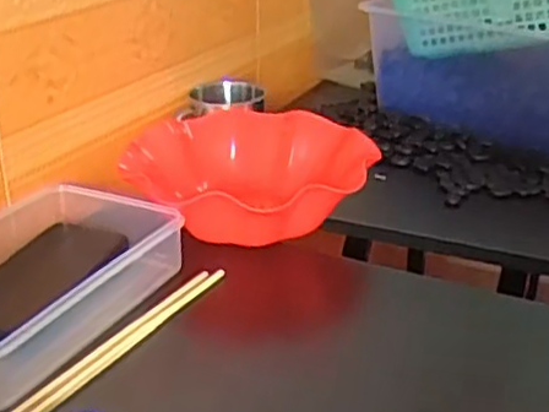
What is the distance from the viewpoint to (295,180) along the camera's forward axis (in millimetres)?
812

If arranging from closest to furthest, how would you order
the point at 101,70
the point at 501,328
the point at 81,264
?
the point at 501,328
the point at 81,264
the point at 101,70

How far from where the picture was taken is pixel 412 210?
774 millimetres

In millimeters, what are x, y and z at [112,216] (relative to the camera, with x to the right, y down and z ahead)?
(-147, 9, 709)

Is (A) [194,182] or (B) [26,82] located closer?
(B) [26,82]

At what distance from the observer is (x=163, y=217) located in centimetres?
68.7

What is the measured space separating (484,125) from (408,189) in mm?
141

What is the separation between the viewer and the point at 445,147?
892 mm

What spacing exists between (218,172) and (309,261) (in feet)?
0.550

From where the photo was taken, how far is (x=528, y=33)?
33.15 inches

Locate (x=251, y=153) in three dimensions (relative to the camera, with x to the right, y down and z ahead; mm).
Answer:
(-24, -53, 815)

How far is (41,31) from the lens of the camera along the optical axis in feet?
2.192

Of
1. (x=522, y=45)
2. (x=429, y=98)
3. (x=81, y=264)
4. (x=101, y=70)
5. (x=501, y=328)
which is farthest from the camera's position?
(x=429, y=98)

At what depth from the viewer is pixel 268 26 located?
1.082 m

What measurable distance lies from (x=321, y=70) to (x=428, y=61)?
29.2cm

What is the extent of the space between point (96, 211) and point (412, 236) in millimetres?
285

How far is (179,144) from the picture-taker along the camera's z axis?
807 mm

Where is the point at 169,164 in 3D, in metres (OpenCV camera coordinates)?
(-0.104, -0.041, 0.784)

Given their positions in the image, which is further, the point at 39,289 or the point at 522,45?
the point at 522,45

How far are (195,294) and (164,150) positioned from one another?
0.213 m

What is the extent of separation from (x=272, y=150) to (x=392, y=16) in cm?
23.8

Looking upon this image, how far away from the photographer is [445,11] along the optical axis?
889 millimetres

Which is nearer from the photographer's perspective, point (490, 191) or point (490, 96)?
point (490, 191)
